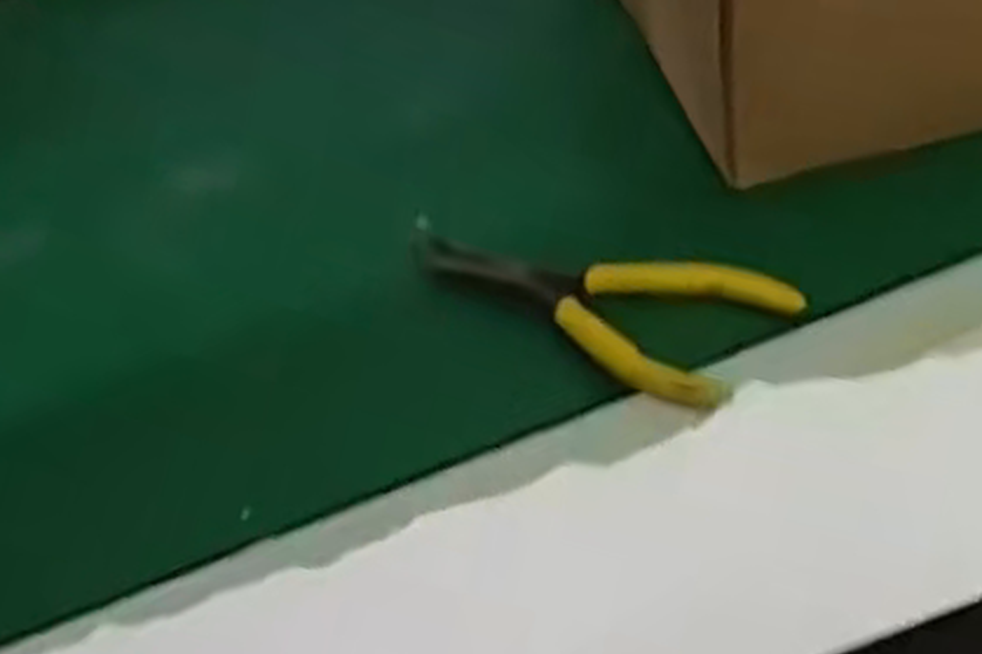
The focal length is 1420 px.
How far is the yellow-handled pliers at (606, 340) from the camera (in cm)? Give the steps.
Edge pixels: (420, 262), (810, 309)
Physical size across the line of sight ≈ 11.6 cm
Size in pixels = sqrt((810 - 420)^2 + (309 - 262)^2) = 393 px
Distance from the camera = focal length * physical size / size in pixels = 1420 * 11.6 / 393 = 41.9 cm
